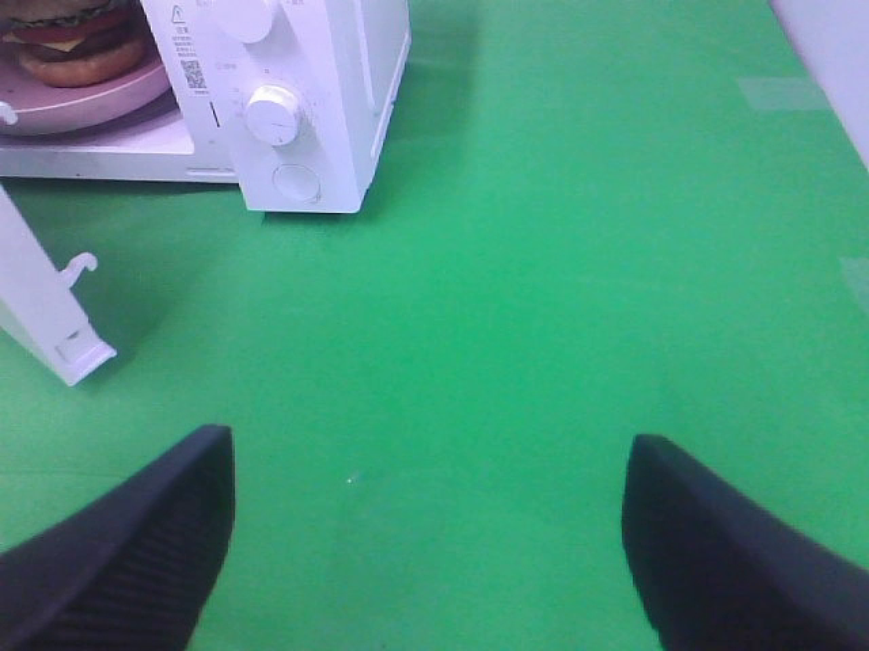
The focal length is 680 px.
1. hmm, the microwave at <266, 95>... left of my hand or right?
left
2. Measure the sideways offset of the round button at <296, 182> from the jaws. Give it in cm. A rough figure will do. Positive means right.
-9
3. Compute the up-down displacement of the microwave at <266, 95> from the gripper's pointing axis in the gripper's frame. Give it in cm. A rough figure will do. Positive means down.
-4
